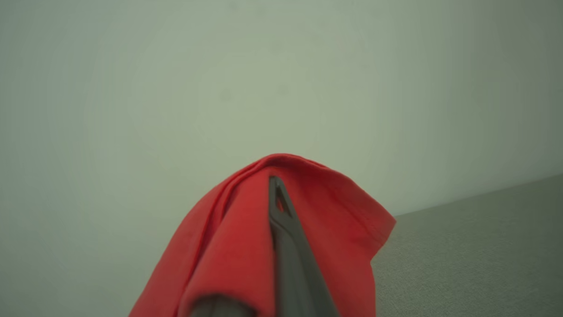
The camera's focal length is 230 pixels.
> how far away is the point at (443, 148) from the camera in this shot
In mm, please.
628
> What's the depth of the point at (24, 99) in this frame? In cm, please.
48.9
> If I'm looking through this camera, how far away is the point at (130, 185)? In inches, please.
21.9
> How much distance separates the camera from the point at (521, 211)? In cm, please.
44.5
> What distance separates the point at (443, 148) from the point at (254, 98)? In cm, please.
52.8
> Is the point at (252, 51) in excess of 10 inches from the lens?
Yep
